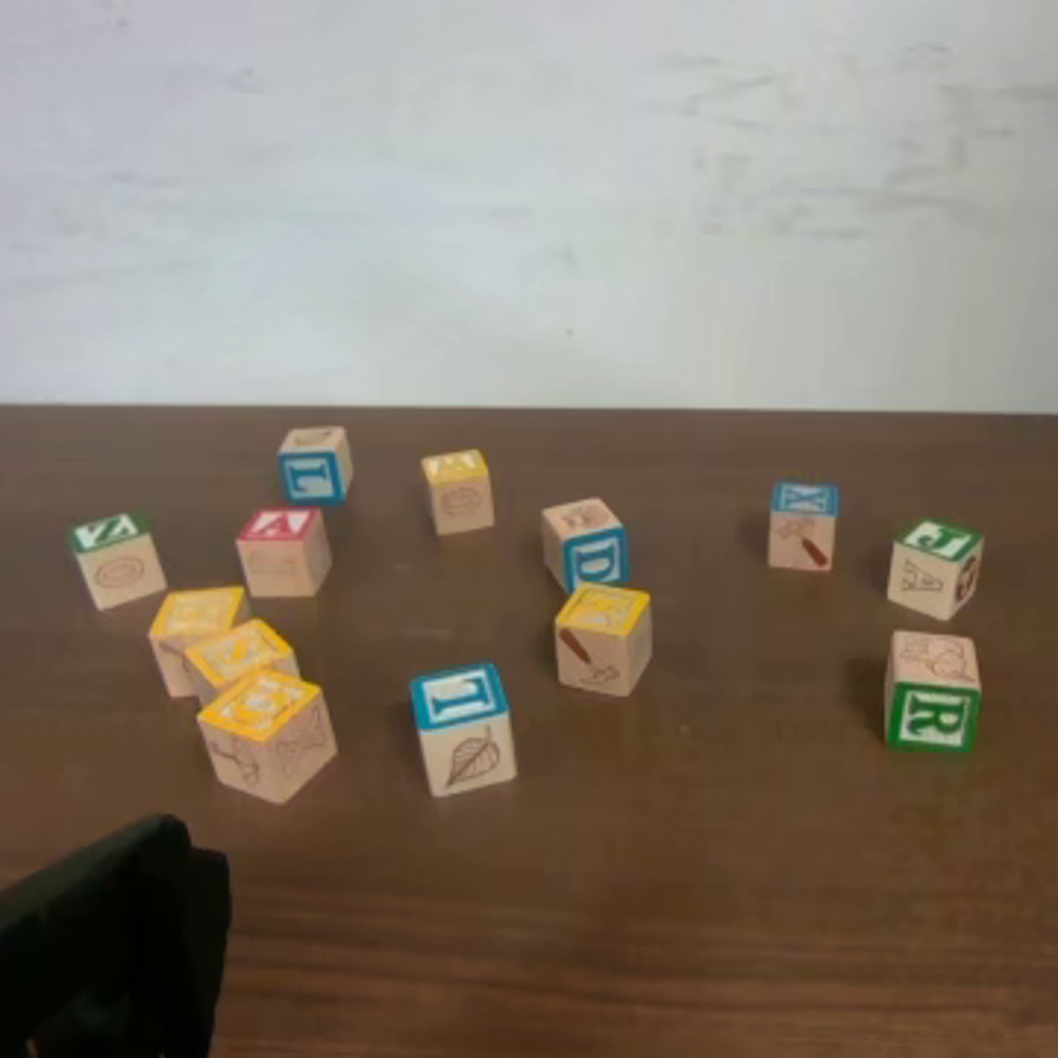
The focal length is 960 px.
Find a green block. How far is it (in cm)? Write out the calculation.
Location: (933, 709)
Edge pixels: (891, 714), (975, 723)
Size in pixels = sqrt((975 - 891)**2 + (723 - 714)**2) = 84 px
Actual size ~ 3.0 cm
Depth = focal length * actual size / size in pixels = 960 * 3.0 / 84 = 34.3 cm
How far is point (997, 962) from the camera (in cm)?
27.2
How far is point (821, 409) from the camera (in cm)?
62.5
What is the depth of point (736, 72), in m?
0.529
